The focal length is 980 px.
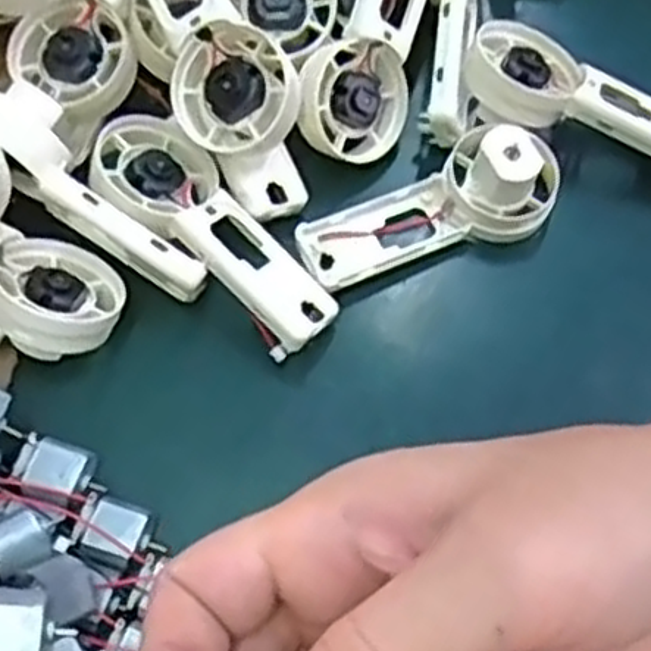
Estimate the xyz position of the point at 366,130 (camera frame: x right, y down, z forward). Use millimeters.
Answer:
(15, -68, 351)

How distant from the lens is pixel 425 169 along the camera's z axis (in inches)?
14.53

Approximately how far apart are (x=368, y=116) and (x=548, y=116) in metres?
0.062

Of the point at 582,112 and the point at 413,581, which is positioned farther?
the point at 582,112

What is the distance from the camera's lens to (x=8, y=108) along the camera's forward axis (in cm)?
31.3

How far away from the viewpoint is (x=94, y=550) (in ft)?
0.947

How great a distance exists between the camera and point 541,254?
13.98 inches

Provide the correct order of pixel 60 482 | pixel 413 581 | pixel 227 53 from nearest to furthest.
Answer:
pixel 413 581, pixel 60 482, pixel 227 53

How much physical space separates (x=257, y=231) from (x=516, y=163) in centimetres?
8.9

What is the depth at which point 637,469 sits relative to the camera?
189 mm

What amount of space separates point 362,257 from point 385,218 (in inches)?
0.75

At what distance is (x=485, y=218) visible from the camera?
336 millimetres

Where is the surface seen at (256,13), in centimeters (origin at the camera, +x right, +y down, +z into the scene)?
(-2.3, -10.4, 34.2)

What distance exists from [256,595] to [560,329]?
193 mm

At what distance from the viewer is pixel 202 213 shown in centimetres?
32.3

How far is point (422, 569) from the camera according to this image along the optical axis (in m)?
0.167

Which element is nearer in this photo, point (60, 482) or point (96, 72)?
point (60, 482)

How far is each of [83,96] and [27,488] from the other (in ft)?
0.433

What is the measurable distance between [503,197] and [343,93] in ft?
0.213

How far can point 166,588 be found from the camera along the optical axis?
20.3 centimetres

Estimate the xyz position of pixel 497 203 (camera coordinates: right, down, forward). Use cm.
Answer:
(6.0, -4.2, 34.0)

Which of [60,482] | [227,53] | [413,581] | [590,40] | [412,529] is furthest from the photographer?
[590,40]
